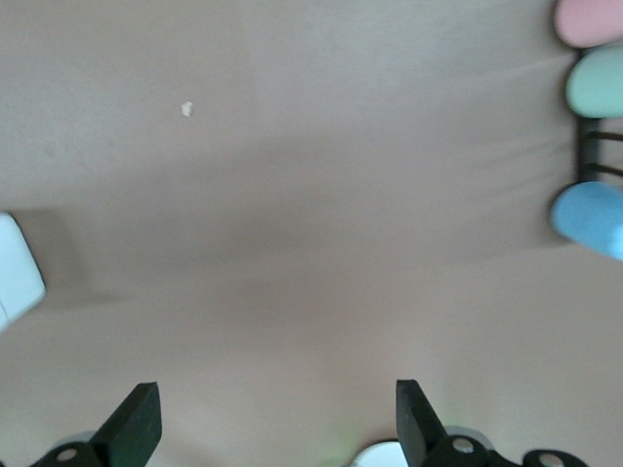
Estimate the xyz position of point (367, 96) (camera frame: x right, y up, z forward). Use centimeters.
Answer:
(7.0, 17.2, 51.0)

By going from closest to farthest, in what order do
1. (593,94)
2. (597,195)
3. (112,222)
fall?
(593,94)
(597,195)
(112,222)

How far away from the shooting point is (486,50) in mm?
486

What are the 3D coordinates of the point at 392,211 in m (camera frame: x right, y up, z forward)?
(0.111, 0.030, 0.558)

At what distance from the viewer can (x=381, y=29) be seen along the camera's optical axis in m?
0.484

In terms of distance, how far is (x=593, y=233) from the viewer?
1.532 feet

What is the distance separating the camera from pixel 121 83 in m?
0.516

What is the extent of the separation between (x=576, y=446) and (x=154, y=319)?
738 mm

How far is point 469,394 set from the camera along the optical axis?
25.78 inches

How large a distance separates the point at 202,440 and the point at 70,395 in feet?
0.801

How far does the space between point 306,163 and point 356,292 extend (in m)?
0.204

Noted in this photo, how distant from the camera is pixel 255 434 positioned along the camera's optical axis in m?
0.707

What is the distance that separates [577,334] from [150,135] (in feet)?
2.244

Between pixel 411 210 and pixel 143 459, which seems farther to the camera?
pixel 411 210

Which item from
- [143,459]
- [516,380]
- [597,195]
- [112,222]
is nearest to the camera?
[143,459]

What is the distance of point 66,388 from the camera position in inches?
27.09

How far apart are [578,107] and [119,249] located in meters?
0.639

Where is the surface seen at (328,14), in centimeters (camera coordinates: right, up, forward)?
(2.0, 26.0, 48.1)

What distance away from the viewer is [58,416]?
71.1 cm

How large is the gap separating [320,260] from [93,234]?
13.23 inches

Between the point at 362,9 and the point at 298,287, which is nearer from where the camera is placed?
the point at 362,9

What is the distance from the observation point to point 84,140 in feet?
1.780

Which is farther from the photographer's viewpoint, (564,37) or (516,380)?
(516,380)
